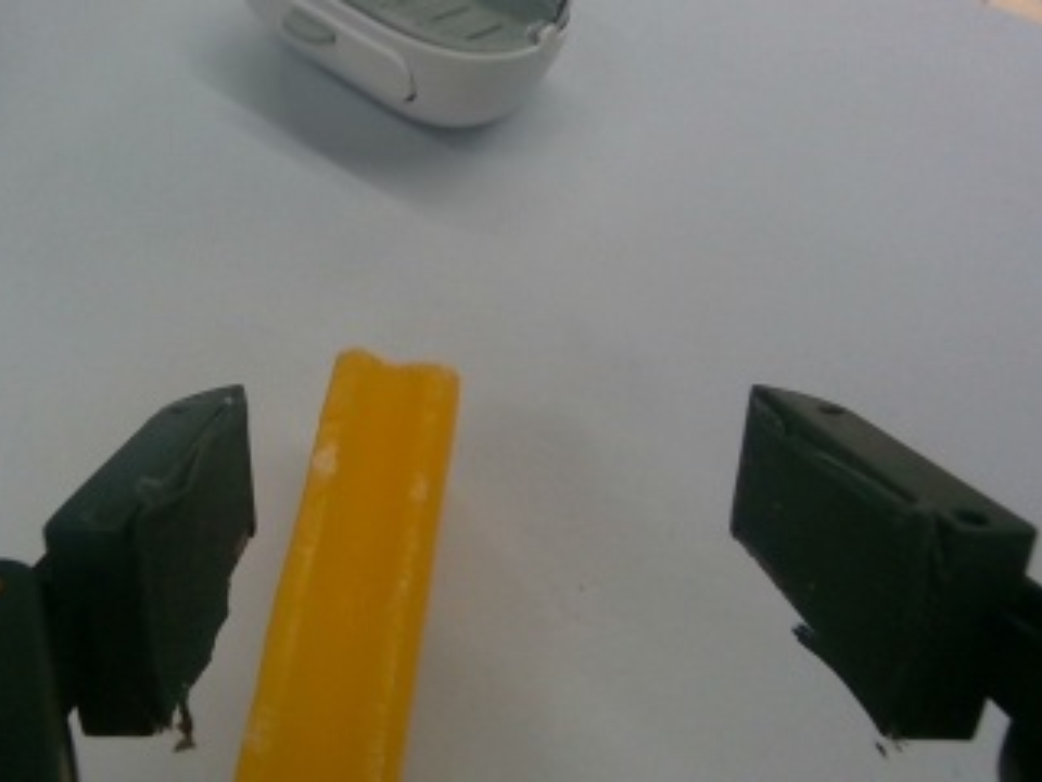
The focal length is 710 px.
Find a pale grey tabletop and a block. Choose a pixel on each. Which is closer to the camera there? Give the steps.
Pale grey tabletop: at (757, 246), depth ≈ 25.8 cm
Block: at (356, 562), depth ≈ 13.5 cm
Comparison: 13.5 < 25.8
Closer: block
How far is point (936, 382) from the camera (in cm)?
23.5
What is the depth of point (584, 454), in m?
0.219
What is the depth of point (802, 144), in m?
0.281
